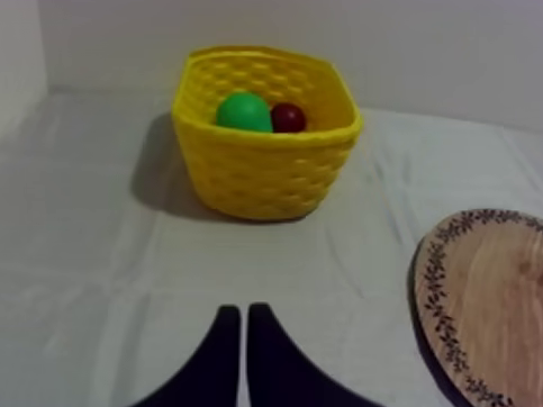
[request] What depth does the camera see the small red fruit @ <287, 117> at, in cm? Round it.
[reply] 56 cm.
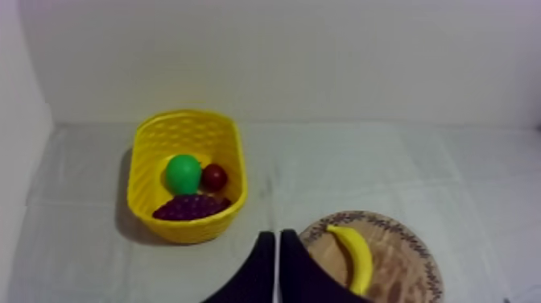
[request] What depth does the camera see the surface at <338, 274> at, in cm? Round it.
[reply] 52 cm.
